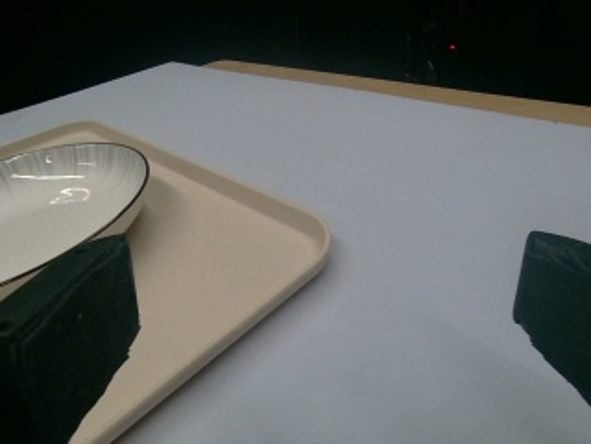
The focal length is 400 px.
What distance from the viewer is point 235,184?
0.904 feet

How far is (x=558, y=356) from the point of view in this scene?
0.262 ft

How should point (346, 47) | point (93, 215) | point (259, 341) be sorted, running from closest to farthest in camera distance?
point (259, 341) → point (93, 215) → point (346, 47)

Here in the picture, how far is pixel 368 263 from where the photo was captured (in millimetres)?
215

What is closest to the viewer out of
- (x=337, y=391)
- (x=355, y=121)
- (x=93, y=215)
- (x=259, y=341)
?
(x=337, y=391)

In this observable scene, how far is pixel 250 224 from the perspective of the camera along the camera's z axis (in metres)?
0.251

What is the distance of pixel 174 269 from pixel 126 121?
0.975 ft

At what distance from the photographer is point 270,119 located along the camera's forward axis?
15.92 inches

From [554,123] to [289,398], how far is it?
306 millimetres

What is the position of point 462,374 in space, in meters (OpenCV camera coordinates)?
(0.064, 0.059, 0.155)

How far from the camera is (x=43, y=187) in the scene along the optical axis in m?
0.312

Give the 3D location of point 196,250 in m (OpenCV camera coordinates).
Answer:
(-0.058, 0.017, 0.236)

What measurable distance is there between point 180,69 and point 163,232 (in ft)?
1.502

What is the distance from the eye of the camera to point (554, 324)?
3.14 inches

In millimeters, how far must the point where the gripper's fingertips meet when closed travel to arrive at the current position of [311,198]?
164

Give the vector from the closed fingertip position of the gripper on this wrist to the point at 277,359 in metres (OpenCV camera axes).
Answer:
(-0.015, 0.052, 0.059)

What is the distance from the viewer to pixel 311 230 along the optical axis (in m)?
0.231

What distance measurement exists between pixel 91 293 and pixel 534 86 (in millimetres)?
1723

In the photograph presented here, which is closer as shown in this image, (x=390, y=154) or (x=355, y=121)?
(x=390, y=154)

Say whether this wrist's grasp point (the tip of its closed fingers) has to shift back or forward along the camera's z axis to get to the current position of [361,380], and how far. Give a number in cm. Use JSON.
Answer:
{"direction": "forward", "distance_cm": 4.5}

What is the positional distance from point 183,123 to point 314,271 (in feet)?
0.961

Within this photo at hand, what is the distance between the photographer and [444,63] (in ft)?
5.819

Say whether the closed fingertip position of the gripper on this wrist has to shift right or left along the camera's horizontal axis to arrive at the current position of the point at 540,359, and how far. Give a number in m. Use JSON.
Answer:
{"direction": "right", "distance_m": 0.088}

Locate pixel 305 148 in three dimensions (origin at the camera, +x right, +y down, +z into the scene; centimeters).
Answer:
(0.8, -6.1, 33.9)

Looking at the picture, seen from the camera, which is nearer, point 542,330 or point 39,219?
point 542,330

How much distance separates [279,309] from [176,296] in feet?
0.180

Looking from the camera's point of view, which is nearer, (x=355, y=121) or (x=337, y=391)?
(x=337, y=391)
